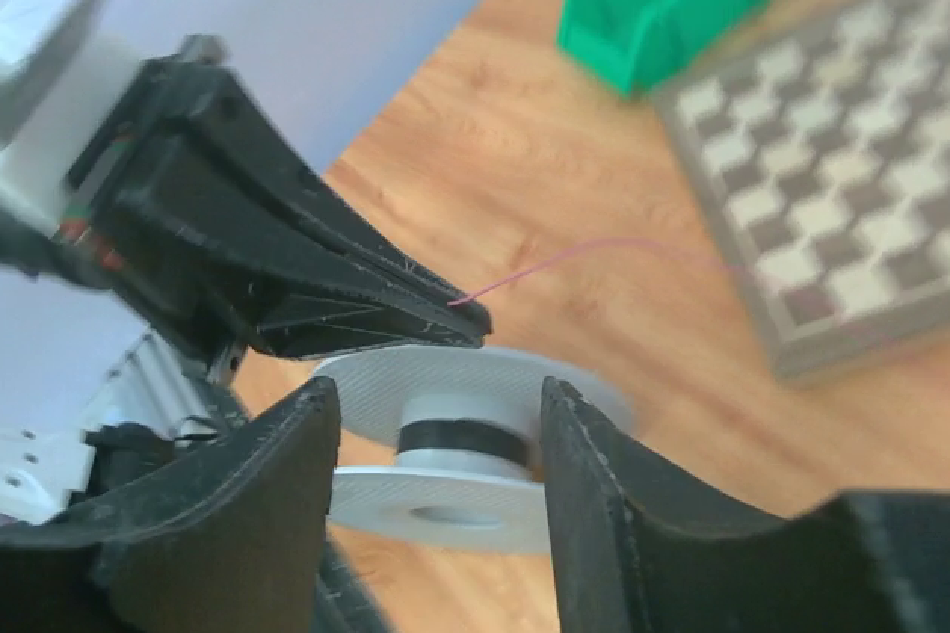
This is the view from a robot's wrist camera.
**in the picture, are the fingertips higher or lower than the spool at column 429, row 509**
Higher.

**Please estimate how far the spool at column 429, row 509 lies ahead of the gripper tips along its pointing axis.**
About 5.3 cm.

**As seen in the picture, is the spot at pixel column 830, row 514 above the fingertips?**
No.

